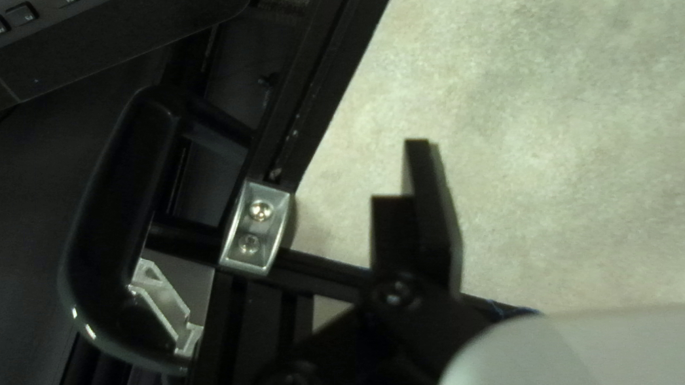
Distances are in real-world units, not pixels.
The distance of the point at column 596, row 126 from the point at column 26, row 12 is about 312 mm.
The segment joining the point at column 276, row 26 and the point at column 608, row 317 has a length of 1039 mm.
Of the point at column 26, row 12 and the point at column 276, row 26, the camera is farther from the point at column 276, row 26.
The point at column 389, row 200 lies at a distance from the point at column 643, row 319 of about 64 mm.
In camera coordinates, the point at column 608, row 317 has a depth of 82 mm.
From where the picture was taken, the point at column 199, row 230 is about 271 mm away.
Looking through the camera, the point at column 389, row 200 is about 139 mm away.
